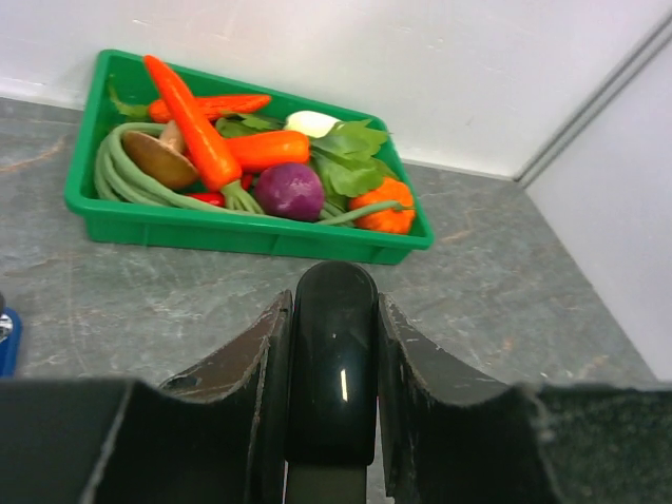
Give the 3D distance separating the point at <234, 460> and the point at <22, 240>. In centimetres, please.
about 39.1 centimetres
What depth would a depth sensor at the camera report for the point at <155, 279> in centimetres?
about 38.4 centimetres
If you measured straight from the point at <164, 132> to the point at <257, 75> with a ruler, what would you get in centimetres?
about 17.1 centimetres
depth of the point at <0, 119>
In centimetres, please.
about 42.8 centimetres
